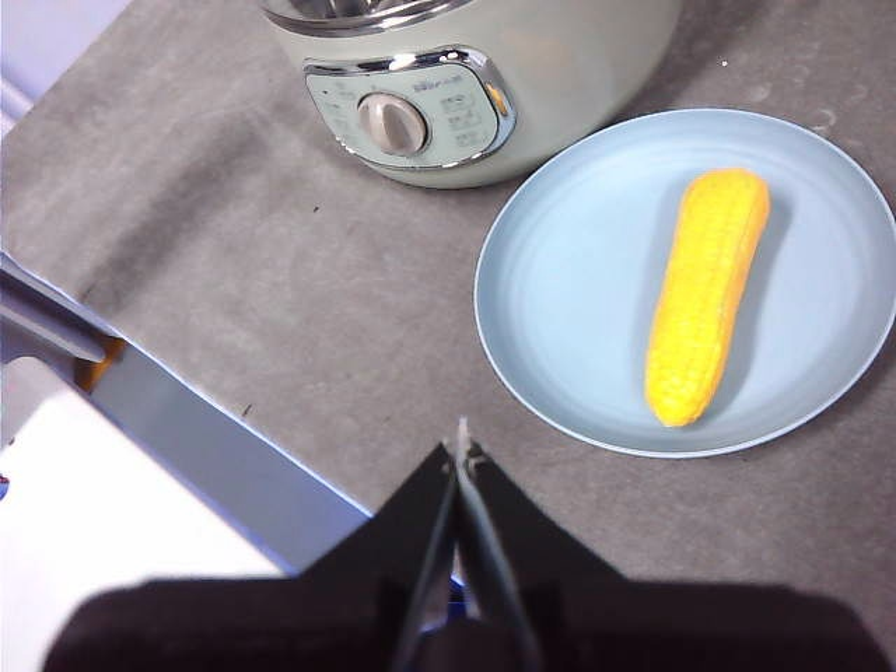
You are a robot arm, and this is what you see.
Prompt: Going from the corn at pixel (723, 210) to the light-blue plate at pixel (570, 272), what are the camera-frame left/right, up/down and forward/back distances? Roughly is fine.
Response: 6 cm to the left, 2 cm down, 6 cm forward

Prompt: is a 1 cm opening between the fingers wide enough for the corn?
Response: no

